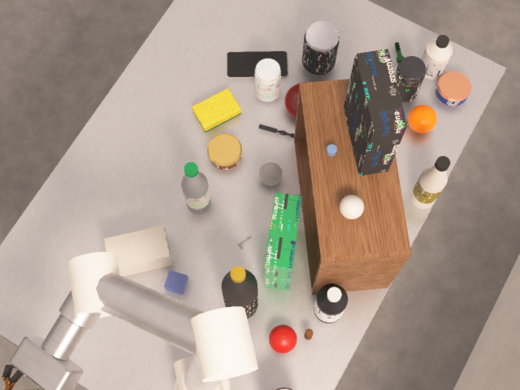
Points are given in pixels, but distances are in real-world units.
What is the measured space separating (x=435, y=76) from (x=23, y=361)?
3.956ft

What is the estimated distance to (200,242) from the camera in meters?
1.884

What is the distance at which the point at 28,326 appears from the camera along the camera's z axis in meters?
1.820

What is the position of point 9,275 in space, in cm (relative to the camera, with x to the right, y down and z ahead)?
(-58.6, 18.9, 185.8)

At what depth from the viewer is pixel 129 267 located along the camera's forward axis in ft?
5.903

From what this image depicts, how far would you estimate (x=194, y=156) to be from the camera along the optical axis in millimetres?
1955

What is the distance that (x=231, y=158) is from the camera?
1.916 m

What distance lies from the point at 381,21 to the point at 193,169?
0.718 m

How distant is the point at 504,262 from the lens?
2708 mm

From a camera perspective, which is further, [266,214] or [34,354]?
[266,214]

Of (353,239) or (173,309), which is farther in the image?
(353,239)

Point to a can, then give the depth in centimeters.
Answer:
(224, 151), 192.2 centimeters

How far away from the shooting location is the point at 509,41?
2985mm

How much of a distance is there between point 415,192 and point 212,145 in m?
0.498

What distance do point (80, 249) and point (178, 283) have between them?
10.16 inches

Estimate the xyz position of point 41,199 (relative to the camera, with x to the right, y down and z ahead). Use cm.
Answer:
(-52.9, 1.1, 192.0)

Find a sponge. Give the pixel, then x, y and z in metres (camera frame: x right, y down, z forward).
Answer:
(216, 110), at (-0.107, -0.210, 1.964)

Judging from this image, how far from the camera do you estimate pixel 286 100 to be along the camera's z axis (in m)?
1.977

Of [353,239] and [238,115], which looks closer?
[353,239]
